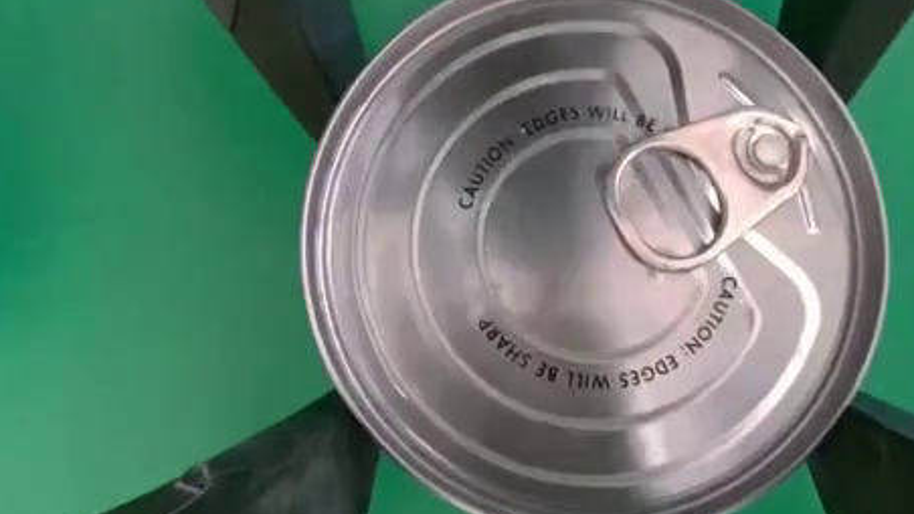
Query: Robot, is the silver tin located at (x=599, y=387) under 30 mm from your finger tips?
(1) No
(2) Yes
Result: 2
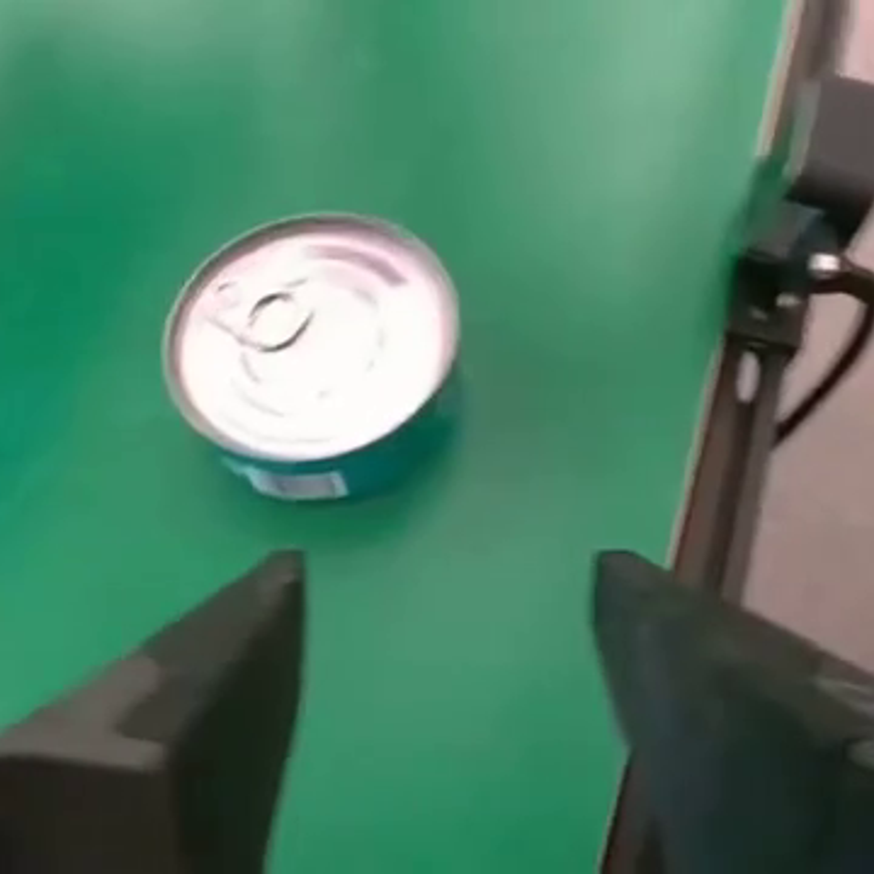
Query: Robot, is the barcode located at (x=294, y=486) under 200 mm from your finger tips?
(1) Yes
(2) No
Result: 1
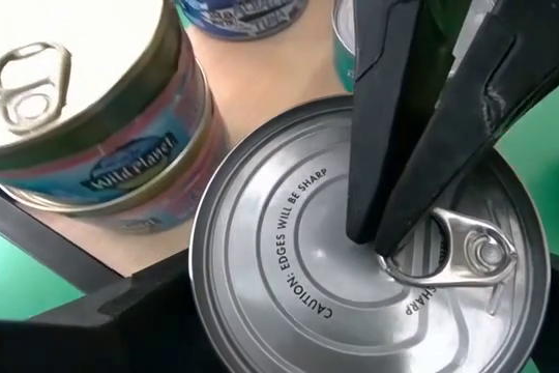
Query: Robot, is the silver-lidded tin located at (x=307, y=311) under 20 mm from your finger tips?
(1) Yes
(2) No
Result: 2
